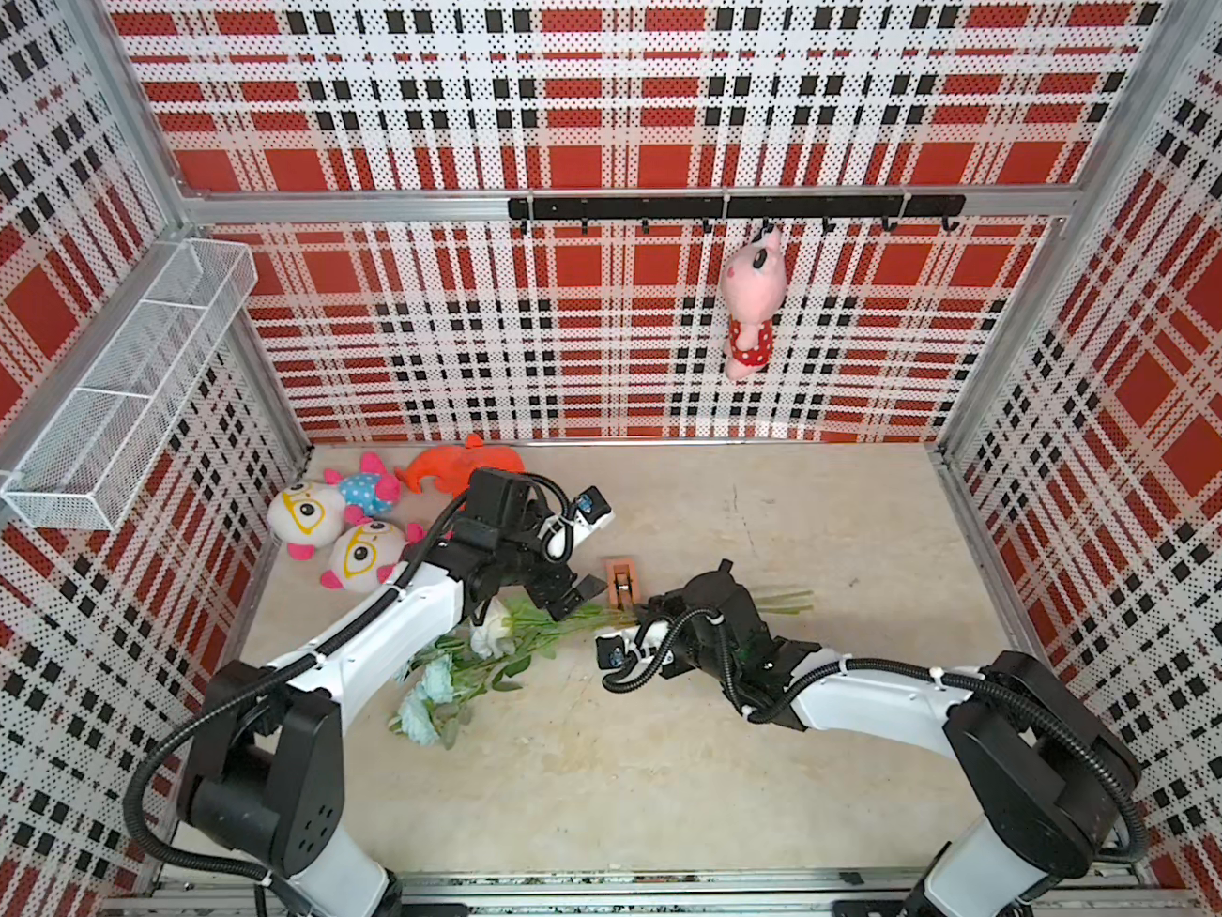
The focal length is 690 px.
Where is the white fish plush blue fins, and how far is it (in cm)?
(304, 515), 104.6 cm
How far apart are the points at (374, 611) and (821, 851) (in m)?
0.609
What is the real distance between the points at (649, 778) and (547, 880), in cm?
16.8
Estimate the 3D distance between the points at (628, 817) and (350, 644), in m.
0.487
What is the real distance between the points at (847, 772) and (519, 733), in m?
0.426
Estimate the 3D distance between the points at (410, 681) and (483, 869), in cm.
23.5
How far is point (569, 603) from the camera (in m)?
0.797
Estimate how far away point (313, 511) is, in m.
1.050
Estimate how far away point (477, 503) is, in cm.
69.1
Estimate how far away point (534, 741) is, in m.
0.898
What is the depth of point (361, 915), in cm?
62.4
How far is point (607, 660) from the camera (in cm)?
76.1
